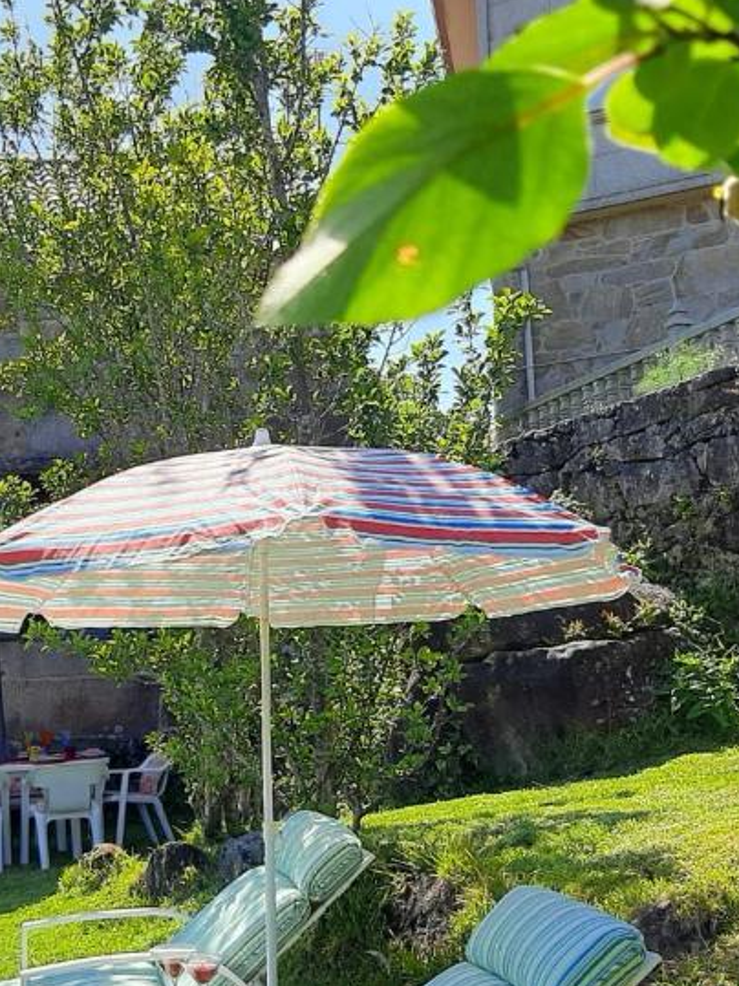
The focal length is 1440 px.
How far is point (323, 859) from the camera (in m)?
4.70
